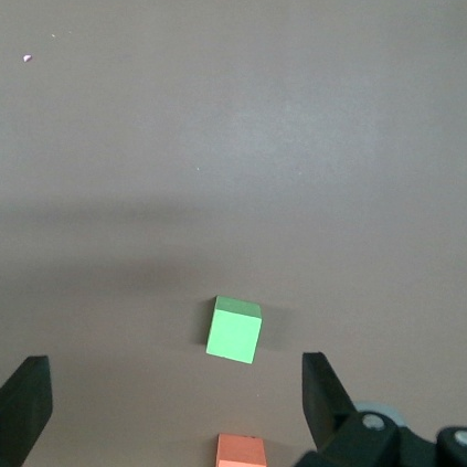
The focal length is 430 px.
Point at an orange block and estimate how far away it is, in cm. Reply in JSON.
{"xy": [239, 450], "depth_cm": 57.5}
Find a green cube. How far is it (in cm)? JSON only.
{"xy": [236, 326], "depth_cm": 53.6}
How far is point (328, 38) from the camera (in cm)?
55.6
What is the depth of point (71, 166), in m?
0.576
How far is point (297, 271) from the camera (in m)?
0.584
